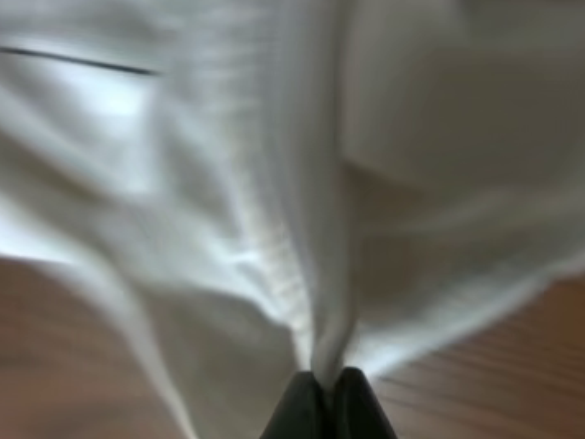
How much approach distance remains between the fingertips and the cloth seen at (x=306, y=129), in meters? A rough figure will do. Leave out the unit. 0.07
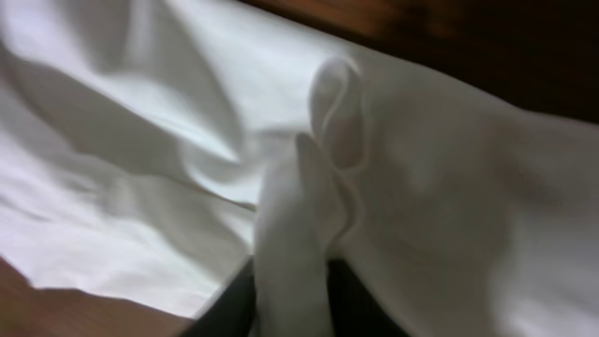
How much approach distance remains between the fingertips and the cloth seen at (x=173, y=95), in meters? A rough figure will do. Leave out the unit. 0.06
